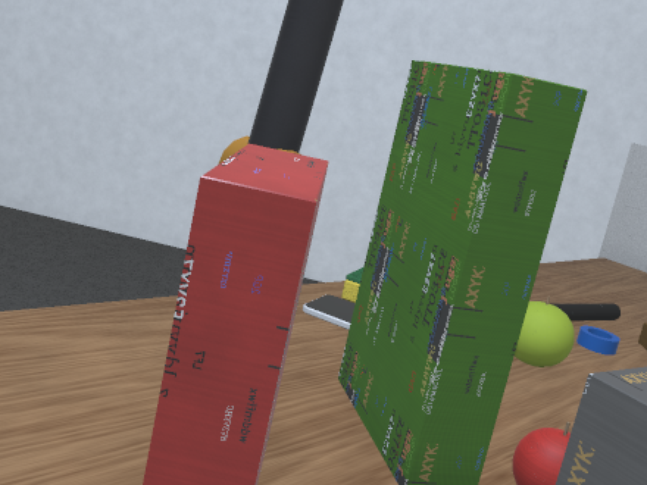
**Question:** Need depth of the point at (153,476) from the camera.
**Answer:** Depth: 15.8 inches.

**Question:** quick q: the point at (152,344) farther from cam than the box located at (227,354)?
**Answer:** yep

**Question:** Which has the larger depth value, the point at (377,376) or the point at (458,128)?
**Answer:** The point at (377,376) is further away.

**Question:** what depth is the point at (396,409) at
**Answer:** The point at (396,409) sits about 22.5 inches away.

